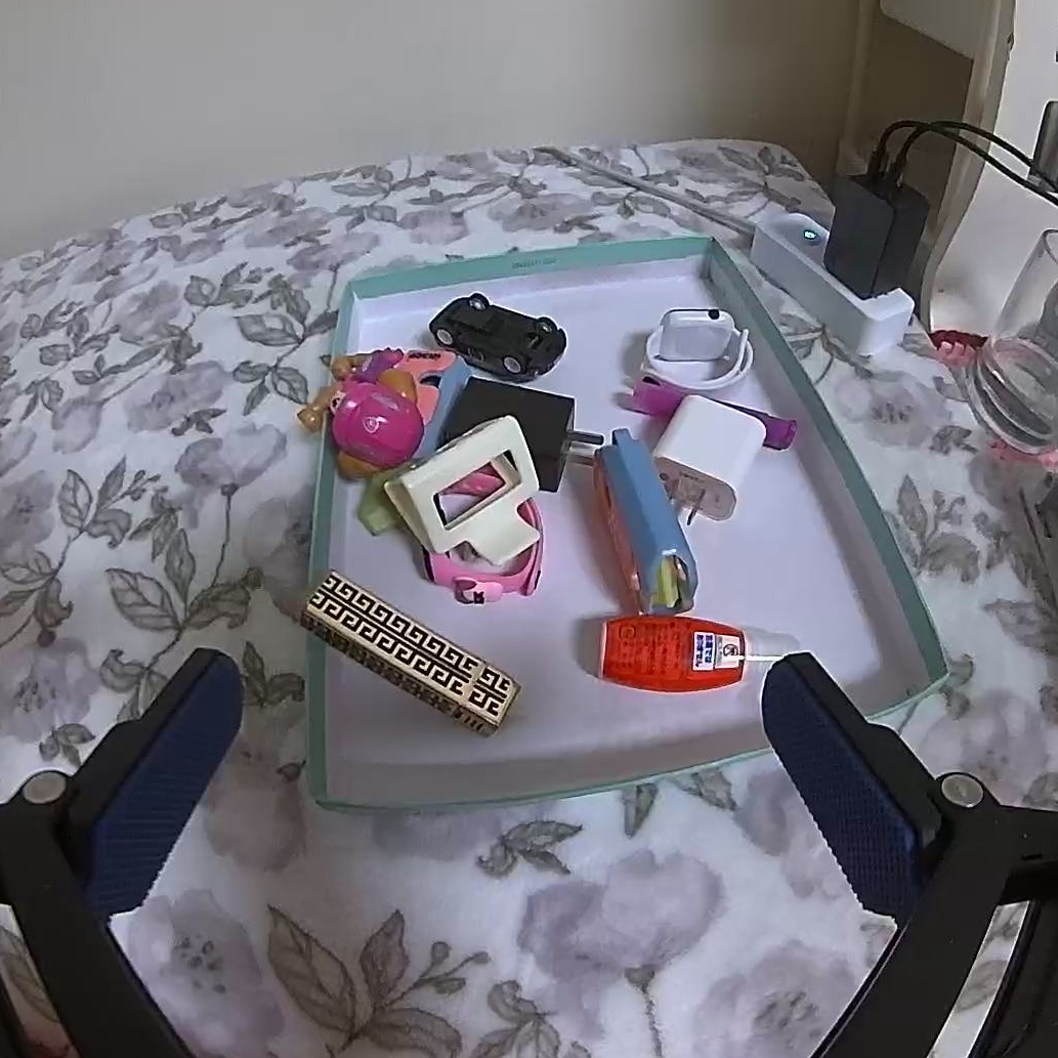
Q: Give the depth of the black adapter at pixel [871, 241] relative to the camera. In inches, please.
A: approx. 11.2 inches
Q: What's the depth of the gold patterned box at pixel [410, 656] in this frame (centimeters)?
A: approx. 20.7 centimeters
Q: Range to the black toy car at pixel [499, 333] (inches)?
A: approx. 12.5 inches
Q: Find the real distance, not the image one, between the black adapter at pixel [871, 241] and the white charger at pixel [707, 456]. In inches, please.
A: approx. 6.7 inches
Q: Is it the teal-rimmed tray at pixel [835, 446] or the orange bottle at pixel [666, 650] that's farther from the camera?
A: the teal-rimmed tray
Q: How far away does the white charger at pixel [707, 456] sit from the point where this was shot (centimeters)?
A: approx. 25.0 centimeters
